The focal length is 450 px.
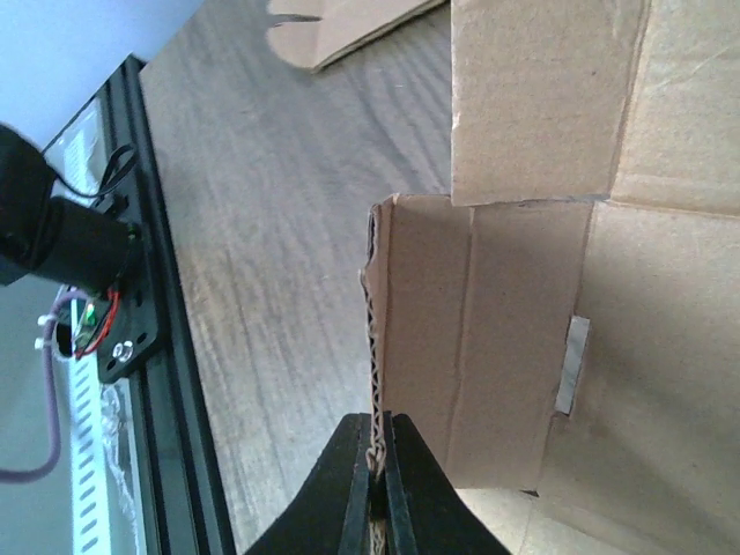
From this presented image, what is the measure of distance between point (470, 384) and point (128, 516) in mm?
262

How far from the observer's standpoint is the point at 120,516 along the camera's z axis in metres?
0.284

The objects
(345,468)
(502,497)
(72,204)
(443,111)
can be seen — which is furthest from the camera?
(72,204)

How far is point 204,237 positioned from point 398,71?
0.599 feet

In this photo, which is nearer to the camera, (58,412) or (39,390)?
(58,412)

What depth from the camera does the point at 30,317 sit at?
1.474 ft

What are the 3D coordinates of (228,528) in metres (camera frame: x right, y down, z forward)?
(-0.075, 0.135, 0.241)

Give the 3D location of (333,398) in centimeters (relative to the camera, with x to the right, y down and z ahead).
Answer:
(-1.8, 6.2, 23.3)

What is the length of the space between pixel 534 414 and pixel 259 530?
17.0 cm

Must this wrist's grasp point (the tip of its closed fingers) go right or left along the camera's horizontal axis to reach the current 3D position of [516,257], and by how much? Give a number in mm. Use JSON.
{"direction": "right", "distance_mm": 37}

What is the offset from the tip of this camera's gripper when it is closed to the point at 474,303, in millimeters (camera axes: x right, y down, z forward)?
(27, -27, 26)

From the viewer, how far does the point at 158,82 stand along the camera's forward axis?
0.470m

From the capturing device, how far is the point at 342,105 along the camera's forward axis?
30.3 centimetres

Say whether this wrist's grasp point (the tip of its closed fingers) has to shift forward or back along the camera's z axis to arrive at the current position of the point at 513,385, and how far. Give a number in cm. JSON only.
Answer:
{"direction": "forward", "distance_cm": 3.5}

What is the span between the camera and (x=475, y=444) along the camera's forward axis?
0.452 ft

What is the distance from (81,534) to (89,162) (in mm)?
371

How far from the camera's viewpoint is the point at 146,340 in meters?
0.315

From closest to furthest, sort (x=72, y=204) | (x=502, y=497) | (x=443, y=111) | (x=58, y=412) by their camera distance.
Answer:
(x=502, y=497)
(x=443, y=111)
(x=72, y=204)
(x=58, y=412)

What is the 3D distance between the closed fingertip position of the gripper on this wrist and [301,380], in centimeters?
15.9

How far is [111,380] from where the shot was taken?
329 mm

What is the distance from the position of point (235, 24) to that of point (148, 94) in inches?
4.99

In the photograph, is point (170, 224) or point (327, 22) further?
point (170, 224)

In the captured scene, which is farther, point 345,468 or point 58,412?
point 58,412

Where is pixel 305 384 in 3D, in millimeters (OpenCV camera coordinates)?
(-34, 58, 245)

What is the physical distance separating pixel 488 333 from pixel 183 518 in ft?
0.743

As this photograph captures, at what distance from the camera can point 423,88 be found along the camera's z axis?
27.0 cm

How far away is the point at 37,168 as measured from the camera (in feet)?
0.964
